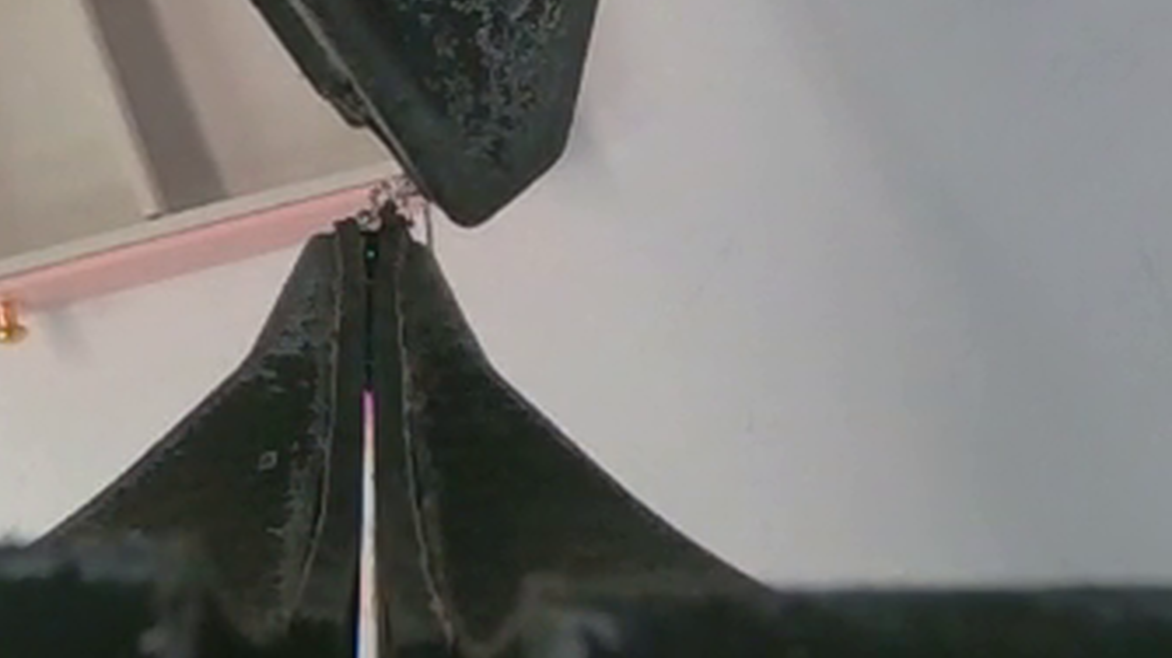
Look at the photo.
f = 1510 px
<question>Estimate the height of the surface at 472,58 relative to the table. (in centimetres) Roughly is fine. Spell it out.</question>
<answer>nineteen centimetres</answer>
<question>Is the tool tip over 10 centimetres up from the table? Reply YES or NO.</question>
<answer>YES</answer>
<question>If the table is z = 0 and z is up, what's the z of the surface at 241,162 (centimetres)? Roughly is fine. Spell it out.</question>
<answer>zero centimetres</answer>
